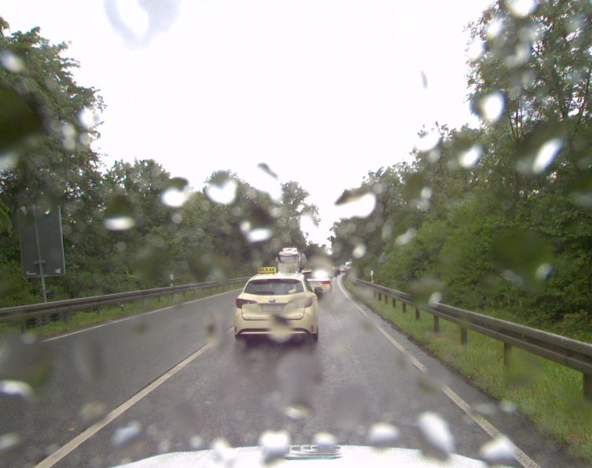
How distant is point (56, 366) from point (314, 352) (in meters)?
4.40

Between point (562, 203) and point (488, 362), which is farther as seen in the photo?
point (562, 203)

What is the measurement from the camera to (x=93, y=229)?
2362 centimetres

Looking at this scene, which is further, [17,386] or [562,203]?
[562,203]

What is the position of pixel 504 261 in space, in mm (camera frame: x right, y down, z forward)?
(6556, 882, 15006)

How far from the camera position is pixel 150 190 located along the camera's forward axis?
127 ft

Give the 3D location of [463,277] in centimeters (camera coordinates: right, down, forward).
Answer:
(624, 166, 1785)

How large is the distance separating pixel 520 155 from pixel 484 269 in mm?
4721

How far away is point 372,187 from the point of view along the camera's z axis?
5157 cm

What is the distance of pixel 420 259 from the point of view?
25.2m

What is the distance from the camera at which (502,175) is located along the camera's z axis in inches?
711

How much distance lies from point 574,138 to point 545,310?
433 centimetres

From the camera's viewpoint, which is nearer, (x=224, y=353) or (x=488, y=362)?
(x=488, y=362)

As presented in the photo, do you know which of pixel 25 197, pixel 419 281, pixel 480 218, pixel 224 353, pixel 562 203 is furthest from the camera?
pixel 419 281

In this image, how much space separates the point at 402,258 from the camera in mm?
25643

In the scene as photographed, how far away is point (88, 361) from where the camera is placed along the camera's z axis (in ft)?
26.5

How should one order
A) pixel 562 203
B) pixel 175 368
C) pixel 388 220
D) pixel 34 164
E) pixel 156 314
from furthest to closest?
pixel 388 220
pixel 156 314
pixel 34 164
pixel 562 203
pixel 175 368

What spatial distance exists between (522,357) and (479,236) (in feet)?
36.4

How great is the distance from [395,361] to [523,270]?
7.05 metres

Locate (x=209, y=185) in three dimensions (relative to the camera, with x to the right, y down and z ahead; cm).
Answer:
(-1072, -578, 5953)

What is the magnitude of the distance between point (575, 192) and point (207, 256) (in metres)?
36.2

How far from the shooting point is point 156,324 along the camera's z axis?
13257 millimetres

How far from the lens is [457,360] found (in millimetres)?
7096
